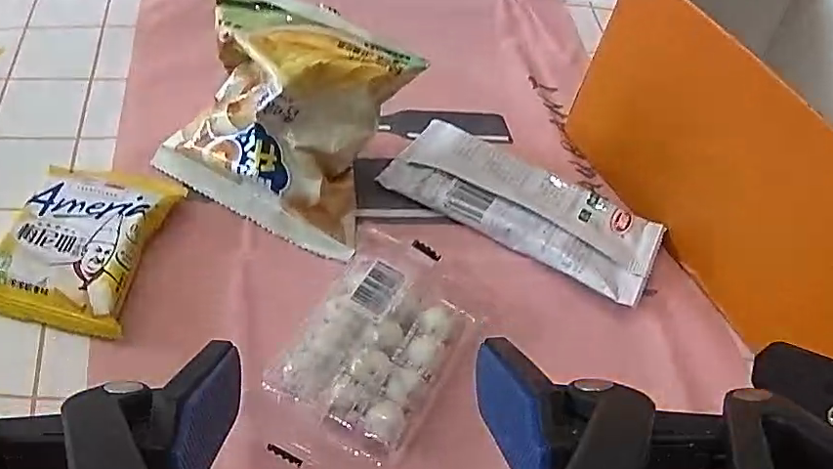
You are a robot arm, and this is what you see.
Q1. A sideways reach starts at the flat silver-white pouch and ends at the yellow packet at x=77, y=253. Which image direction is that, right or left?
1: right
2: left
A1. 2

Q2. Tracing a straight line with your finger from the yellow packet at x=77, y=253 toward the flat silver-white pouch, do you move right or left?
1: left
2: right
A2. 2

